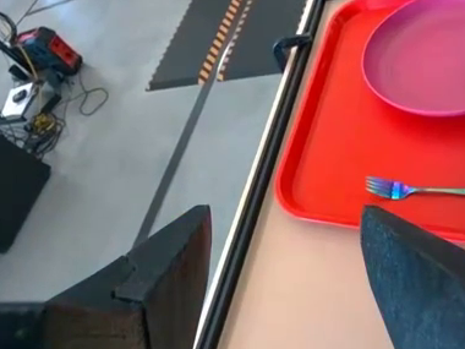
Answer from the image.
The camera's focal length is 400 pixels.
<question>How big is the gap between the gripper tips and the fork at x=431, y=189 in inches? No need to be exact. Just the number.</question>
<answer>18</answer>
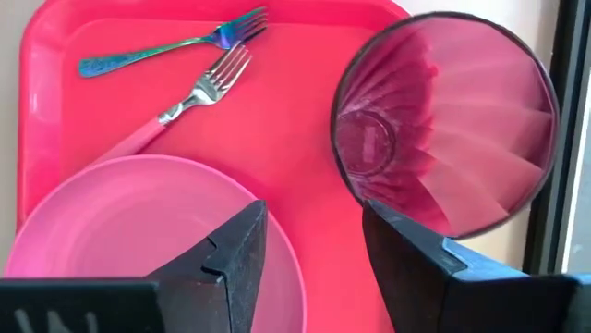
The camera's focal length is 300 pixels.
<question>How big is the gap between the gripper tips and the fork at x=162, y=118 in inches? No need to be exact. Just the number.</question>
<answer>9</answer>
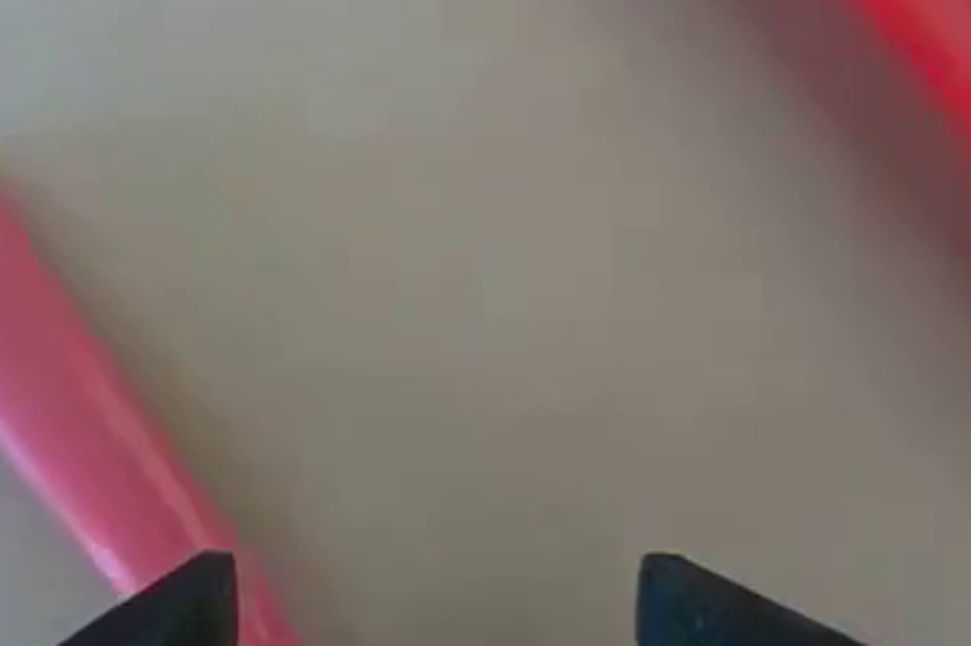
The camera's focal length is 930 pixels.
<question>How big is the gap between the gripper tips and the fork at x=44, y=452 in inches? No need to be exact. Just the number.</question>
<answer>2</answer>
